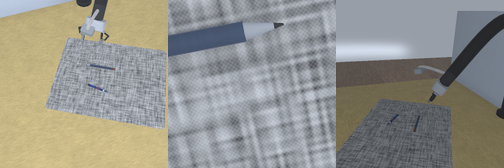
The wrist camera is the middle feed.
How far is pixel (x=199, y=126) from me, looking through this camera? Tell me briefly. Somewhere near 0.242 m.
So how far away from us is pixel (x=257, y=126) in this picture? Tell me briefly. Close to 0.241 m.
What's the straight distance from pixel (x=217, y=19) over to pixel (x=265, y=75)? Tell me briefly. Close to 0.041 m.
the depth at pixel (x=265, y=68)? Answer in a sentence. It's roughly 0.236 m from the lens.
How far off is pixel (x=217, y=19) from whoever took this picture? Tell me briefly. 0.232 m or so.
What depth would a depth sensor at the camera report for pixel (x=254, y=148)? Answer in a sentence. I'd estimate 0.244 m.
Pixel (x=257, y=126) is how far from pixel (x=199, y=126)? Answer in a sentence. I'd say 0.034 m.
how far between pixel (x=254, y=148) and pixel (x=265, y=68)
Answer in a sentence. I'd say 0.048 m.
